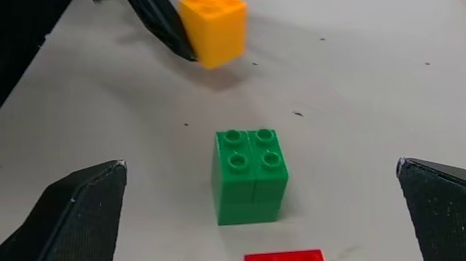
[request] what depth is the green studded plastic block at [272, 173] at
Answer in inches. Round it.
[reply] Approx. 7 inches.
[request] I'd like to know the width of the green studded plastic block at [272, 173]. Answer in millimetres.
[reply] Approx. 14 millimetres.
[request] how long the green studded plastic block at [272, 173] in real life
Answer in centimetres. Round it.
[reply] Approx. 4 centimetres.
